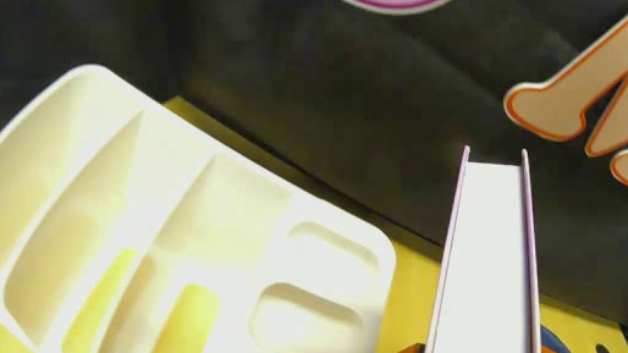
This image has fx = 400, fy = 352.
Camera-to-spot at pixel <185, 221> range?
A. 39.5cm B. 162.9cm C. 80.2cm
A
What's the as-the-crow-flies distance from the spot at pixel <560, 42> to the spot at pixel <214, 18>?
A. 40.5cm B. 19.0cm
A
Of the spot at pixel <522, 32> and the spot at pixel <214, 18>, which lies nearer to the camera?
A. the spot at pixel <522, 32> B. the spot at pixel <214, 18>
A
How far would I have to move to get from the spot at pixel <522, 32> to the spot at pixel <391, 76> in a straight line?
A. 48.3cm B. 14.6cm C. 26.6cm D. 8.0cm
B
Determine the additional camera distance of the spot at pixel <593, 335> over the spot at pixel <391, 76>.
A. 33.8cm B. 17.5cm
B
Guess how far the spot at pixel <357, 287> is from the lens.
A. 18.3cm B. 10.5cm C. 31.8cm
C
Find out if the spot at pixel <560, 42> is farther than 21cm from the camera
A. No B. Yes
B
